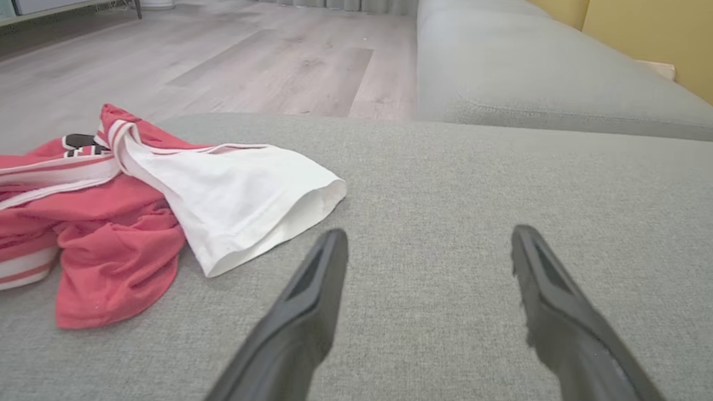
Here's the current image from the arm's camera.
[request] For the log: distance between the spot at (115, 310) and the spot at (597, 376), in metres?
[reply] About 0.243 metres apart.
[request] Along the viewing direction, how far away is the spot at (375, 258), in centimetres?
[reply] I'd say 27.5 centimetres.
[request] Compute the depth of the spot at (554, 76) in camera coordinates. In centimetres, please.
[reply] It's 74.0 centimetres away.
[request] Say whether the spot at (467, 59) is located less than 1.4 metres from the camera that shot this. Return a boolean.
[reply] True
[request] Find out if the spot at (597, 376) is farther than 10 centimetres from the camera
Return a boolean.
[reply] False
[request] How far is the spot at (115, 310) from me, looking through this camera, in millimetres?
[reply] Somewhere near 238 millimetres.
